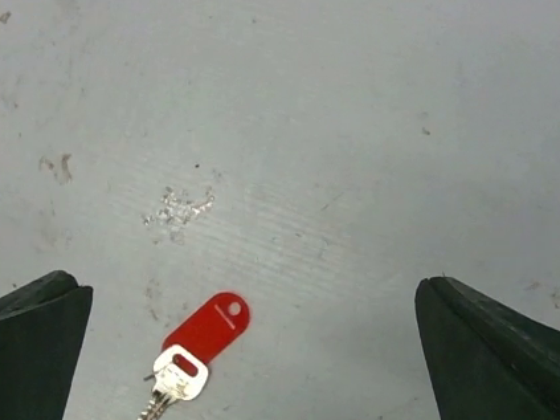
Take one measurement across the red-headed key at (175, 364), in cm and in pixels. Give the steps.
True size ≈ 2.5 cm
Edges: (160, 353), (203, 384)
Size in pixels = √((203 − 160)² + (384 − 353)²) = 53 px
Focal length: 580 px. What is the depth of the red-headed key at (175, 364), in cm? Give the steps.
Distance from the camera = focal length × true size / size in pixels = 580 × 2.5 / 53 = 27.4 cm
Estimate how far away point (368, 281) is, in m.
0.271
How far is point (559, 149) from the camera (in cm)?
26.9
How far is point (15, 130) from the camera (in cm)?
30.9
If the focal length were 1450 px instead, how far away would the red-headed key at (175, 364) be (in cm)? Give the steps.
Distance from the camera = focal length × true size / size in pixels = 1450 × 2.5 / 53 = 68.4 cm
